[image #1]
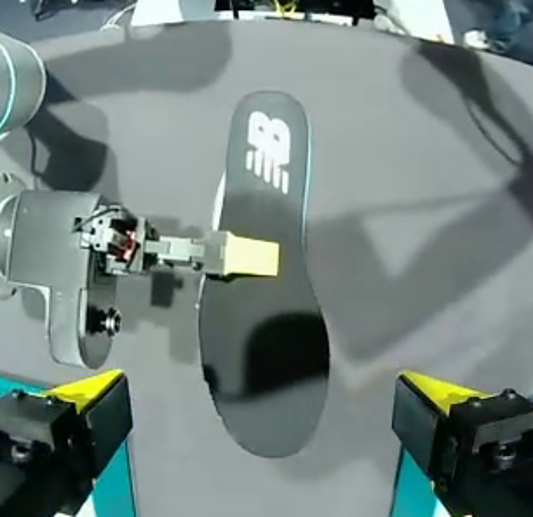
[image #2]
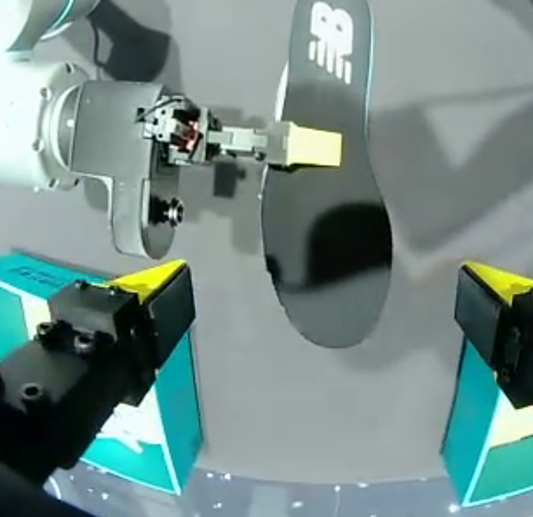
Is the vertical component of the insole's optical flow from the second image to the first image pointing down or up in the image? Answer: down
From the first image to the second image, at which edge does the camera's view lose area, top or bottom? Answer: top
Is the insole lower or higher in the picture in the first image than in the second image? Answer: lower
